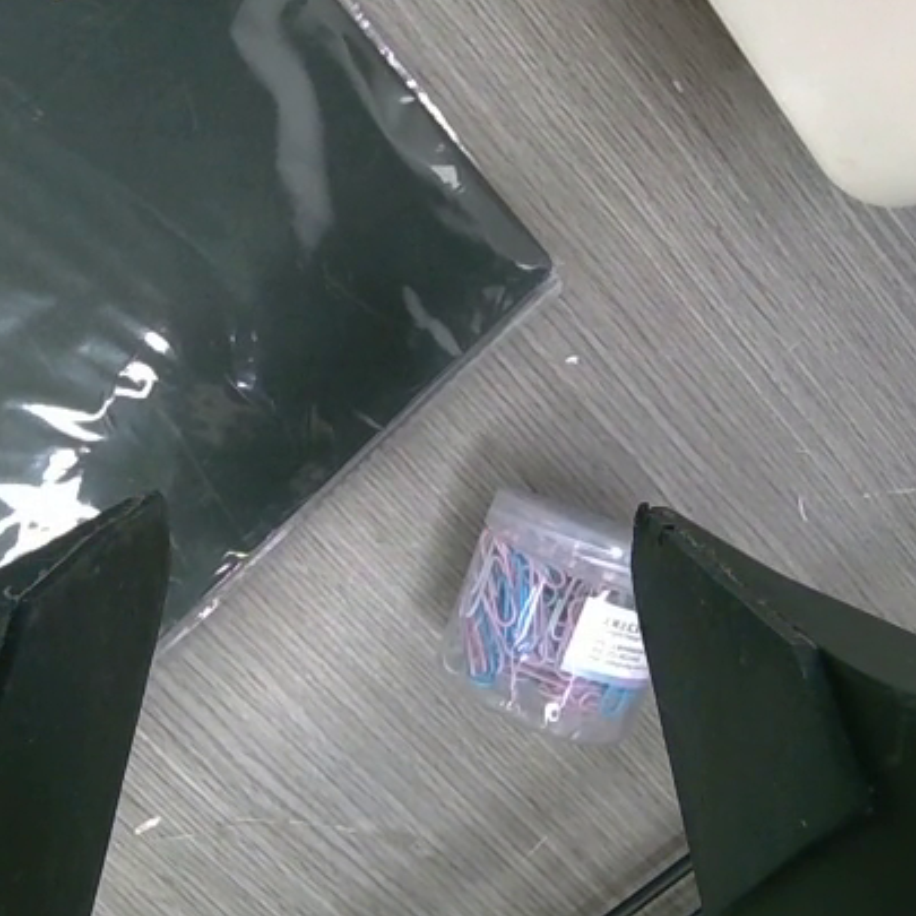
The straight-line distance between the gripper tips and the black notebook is 15.0 cm.
